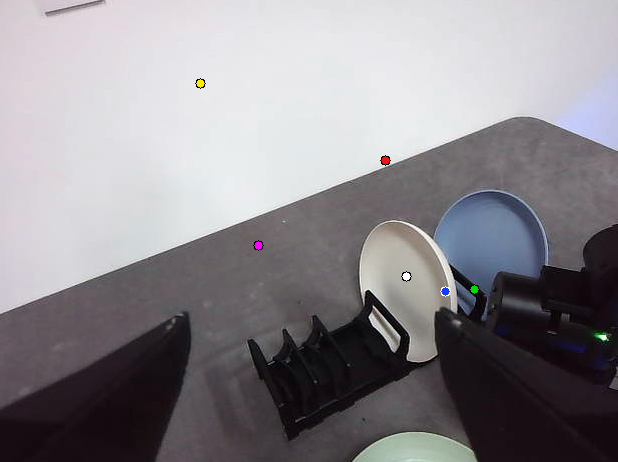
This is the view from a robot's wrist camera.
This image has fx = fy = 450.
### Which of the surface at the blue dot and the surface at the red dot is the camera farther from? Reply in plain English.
Out of the surface at the blue dot and the surface at the red dot, the one further from the camera is the surface at the red dot.

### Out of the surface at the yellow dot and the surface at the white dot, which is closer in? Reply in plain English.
Looking at the surface at the yellow dot and the surface at the white dot, what sits nearer the lens is the surface at the white dot.

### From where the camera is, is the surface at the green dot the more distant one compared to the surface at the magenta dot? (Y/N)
N

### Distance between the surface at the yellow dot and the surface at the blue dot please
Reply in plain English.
The distance separating the surface at the yellow dot and the surface at the blue dot is roughly 545 millimeters.

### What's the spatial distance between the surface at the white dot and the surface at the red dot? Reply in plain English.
The Euclidean distance from the surface at the white dot to the surface at the red dot measures 497 millimeters.

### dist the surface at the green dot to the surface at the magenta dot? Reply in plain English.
The surface at the green dot and the surface at the magenta dot are 435 millimeters apart.

